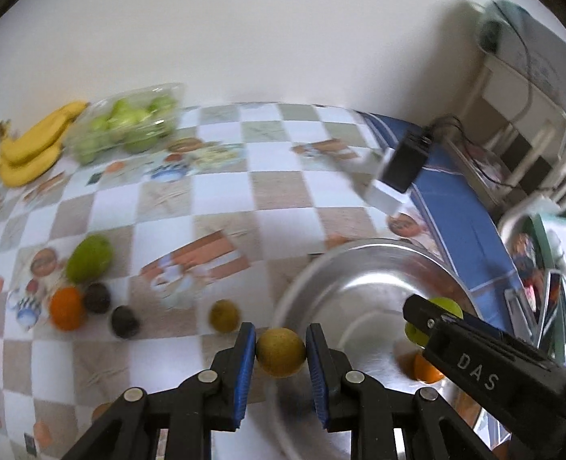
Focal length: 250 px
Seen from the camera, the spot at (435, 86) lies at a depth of 40.7 cm.
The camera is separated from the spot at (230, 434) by 13.6 cm.
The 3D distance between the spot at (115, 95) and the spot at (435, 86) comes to 63.0 cm.
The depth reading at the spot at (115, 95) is 31.0 cm.
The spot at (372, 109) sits 45.5 cm from the camera.
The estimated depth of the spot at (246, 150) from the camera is 31.8 cm.
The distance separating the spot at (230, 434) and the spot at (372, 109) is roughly 56.6 cm.
